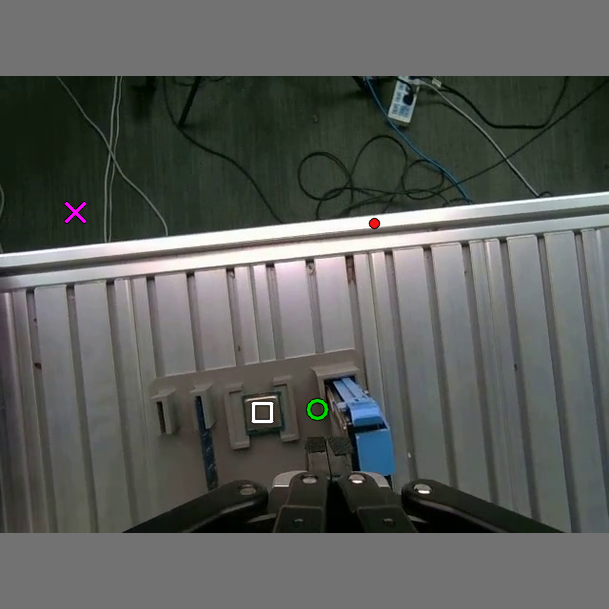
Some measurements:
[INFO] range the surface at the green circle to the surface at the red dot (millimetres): 194
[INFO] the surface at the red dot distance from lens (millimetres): 381
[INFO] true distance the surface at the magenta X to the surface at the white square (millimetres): 1171
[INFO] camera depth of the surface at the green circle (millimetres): 367
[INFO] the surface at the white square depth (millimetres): 354
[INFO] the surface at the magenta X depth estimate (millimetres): 1206
